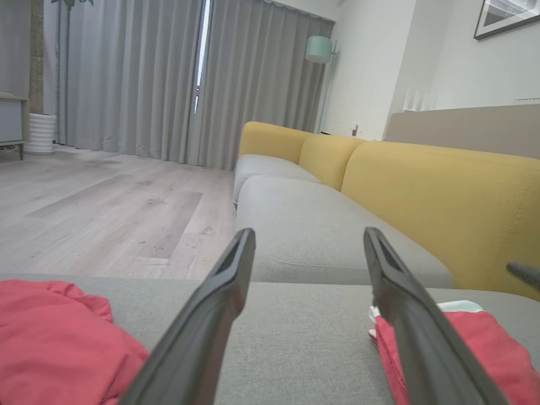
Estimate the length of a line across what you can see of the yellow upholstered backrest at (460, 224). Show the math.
Actual span ~ 39.5 cm
Opposite edges: (452, 272), (473, 151)
Apparent span = sqrt((473 - 452)**2 + (272 - 151)**2) = 123 px
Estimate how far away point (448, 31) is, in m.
1.804
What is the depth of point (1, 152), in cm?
221.9
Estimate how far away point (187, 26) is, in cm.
300.7
